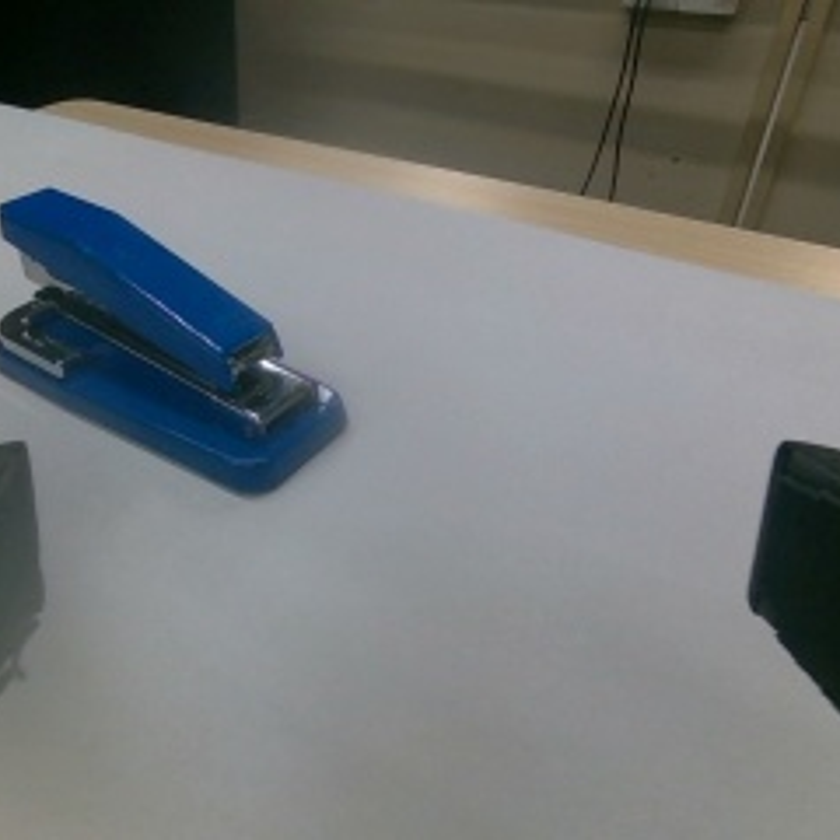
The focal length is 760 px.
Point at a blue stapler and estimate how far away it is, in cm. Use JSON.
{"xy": [131, 341], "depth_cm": 24.9}
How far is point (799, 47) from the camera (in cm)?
115.1
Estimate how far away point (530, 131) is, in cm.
139.5
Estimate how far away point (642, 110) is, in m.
1.30
